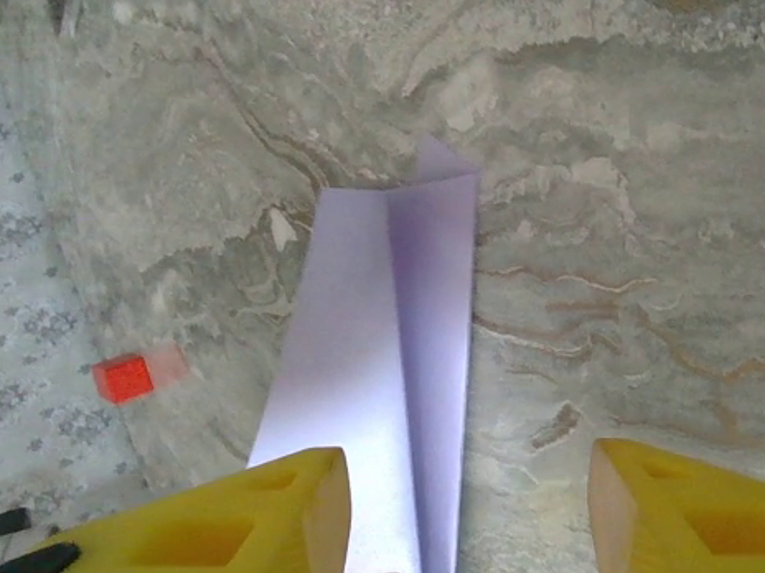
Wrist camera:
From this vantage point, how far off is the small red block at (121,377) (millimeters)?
~516 millimeters
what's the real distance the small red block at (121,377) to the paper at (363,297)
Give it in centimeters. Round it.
~39 centimeters
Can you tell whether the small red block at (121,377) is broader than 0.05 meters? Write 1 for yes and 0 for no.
0
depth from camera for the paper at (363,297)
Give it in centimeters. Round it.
~23 centimeters
